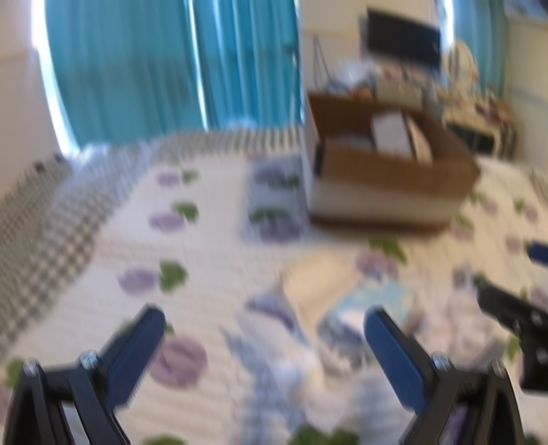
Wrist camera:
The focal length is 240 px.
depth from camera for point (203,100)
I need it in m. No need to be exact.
about 1.9 m
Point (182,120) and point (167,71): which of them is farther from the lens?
point (182,120)
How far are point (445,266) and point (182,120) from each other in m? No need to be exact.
about 1.9 m
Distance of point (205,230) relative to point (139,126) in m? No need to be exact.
about 1.3 m
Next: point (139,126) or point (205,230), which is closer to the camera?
point (205,230)
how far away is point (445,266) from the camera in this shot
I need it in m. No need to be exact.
about 0.2 m
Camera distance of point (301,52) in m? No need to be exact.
about 1.7 m
